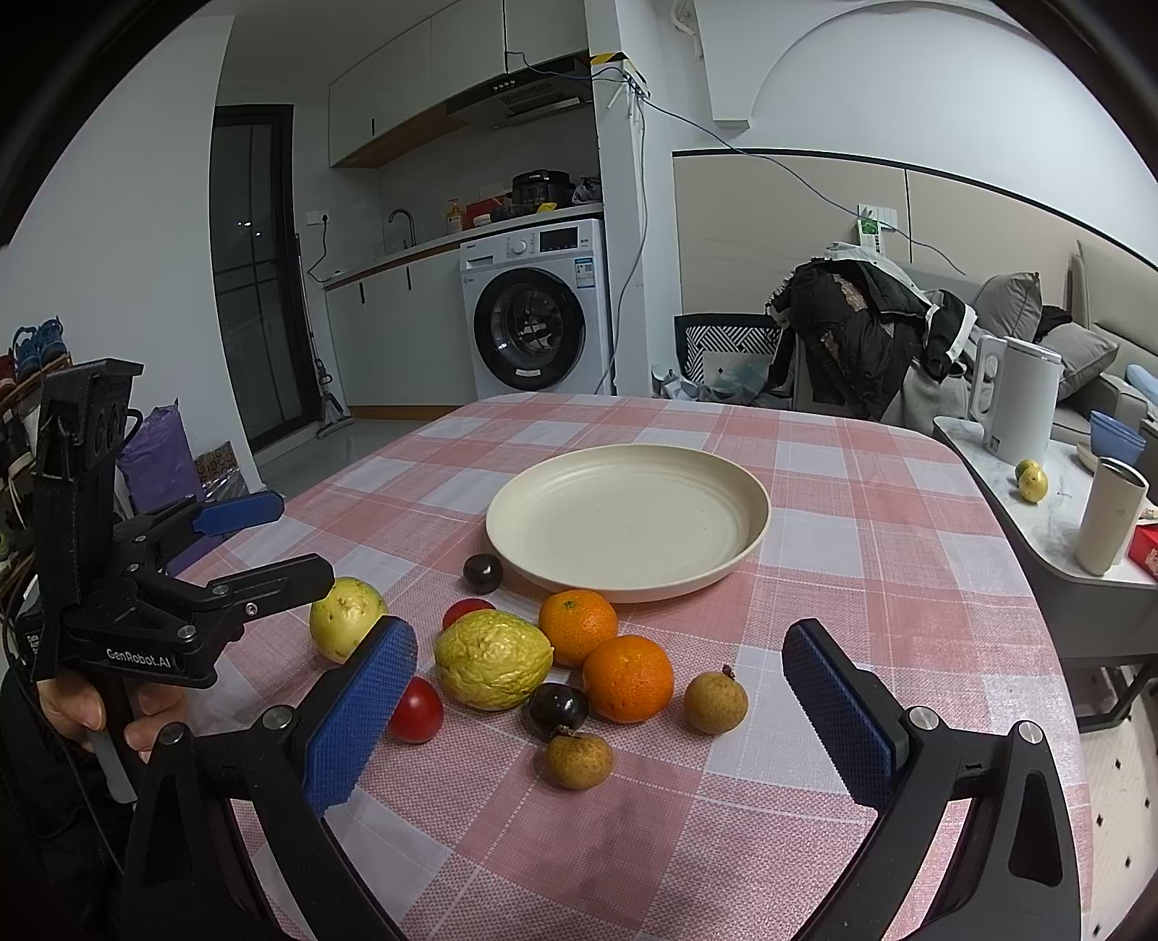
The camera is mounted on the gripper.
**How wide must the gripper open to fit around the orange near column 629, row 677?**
3.5 centimetres

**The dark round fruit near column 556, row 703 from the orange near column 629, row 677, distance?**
3.1 centimetres

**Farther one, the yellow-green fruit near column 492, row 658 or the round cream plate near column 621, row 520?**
The round cream plate

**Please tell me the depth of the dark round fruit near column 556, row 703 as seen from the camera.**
16.3 centimetres

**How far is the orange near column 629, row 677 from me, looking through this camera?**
16.3 centimetres

